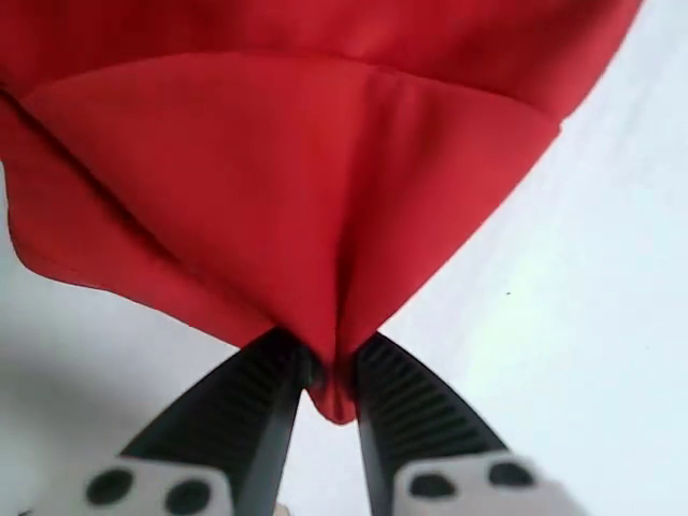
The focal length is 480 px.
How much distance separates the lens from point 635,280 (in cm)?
17.4

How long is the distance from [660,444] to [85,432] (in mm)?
232

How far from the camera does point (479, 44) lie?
145 millimetres

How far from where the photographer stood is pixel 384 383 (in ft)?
0.344

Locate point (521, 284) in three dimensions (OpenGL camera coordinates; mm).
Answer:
(60, -9, -174)

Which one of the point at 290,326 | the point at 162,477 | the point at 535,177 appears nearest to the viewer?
the point at 162,477

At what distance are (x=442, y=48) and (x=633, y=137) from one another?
6.9 centimetres

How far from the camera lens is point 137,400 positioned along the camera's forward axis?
0.617 ft

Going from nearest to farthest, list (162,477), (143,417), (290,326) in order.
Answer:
1. (162,477)
2. (290,326)
3. (143,417)

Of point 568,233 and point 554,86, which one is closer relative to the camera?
point 554,86

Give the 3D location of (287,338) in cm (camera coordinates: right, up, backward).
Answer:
(-1.7, -2.0, -12.4)

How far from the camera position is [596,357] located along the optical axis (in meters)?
0.185

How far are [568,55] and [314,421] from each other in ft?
0.508

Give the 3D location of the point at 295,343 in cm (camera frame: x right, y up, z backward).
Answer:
(-1.5, -2.1, -12.2)

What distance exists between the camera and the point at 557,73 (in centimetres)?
14.3

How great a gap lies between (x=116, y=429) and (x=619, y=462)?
0.205 meters

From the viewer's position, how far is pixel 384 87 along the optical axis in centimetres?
14.5

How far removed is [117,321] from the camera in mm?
177

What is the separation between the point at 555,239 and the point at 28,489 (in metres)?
0.234

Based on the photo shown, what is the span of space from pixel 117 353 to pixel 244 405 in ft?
0.357

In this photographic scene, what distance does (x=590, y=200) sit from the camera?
0.538 ft

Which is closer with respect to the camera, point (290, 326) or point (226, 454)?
point (226, 454)

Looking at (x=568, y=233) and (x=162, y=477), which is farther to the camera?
(x=568, y=233)
